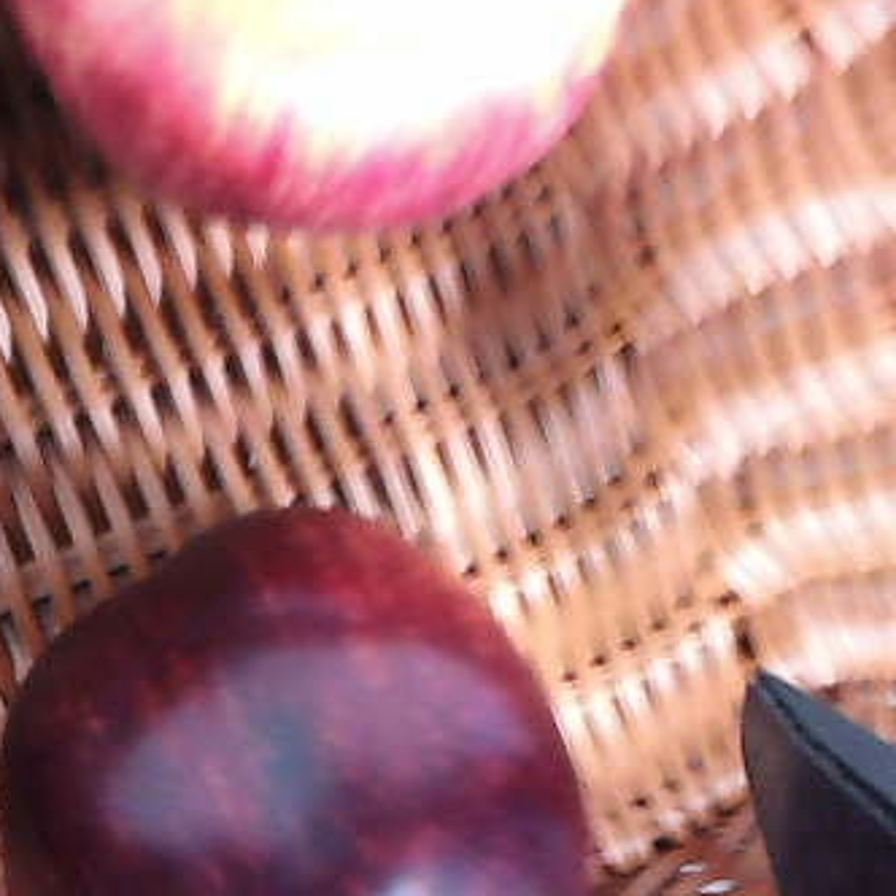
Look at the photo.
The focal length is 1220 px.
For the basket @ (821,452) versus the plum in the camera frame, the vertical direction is up.
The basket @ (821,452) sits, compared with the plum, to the right in the photo.
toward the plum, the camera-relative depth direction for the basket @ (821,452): closer
